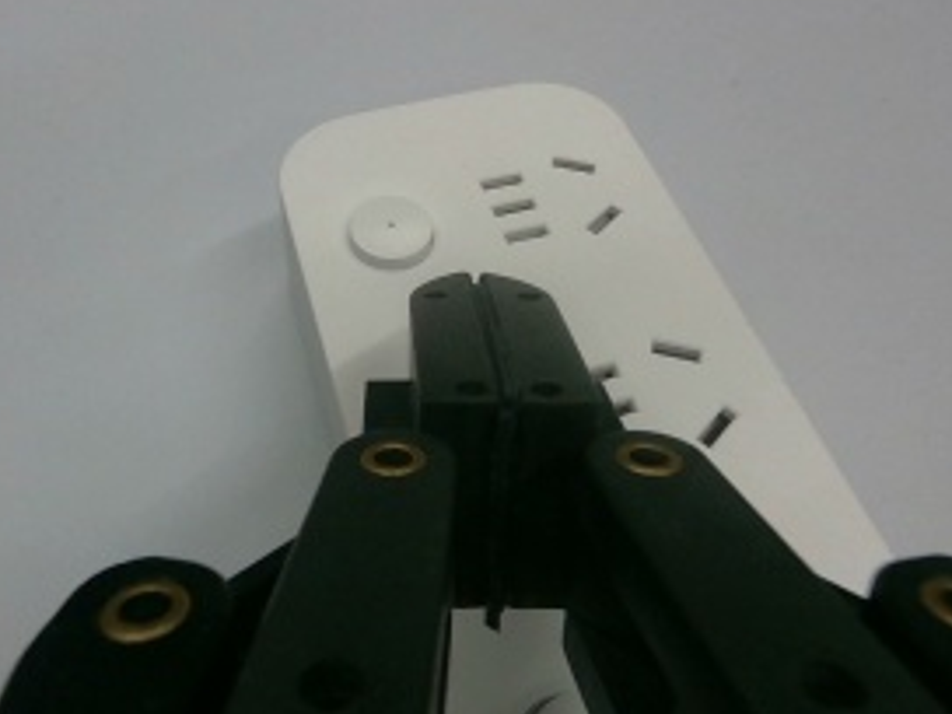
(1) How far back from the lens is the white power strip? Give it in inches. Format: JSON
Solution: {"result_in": 6}
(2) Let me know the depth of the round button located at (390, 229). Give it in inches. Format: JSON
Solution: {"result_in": 5}
